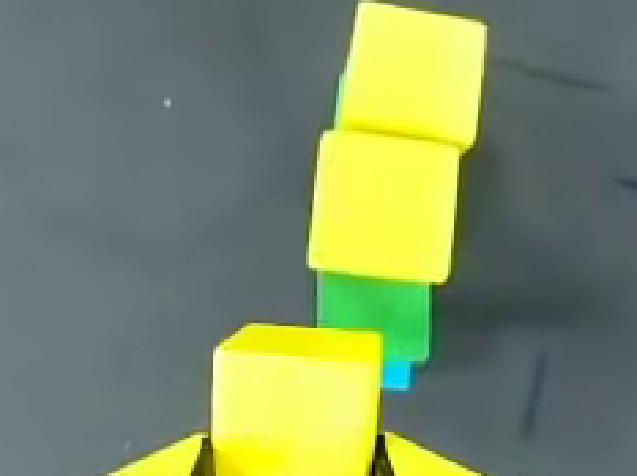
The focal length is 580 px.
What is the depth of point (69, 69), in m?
0.223
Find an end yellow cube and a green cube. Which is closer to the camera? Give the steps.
End yellow cube: pixel (291, 389), depth ≈ 9.6 cm
Green cube: pixel (389, 307), depth ≈ 14.9 cm
Compare the depths: 9.6 < 14.9
Answer: end yellow cube
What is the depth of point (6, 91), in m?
0.224
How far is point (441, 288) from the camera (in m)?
0.208
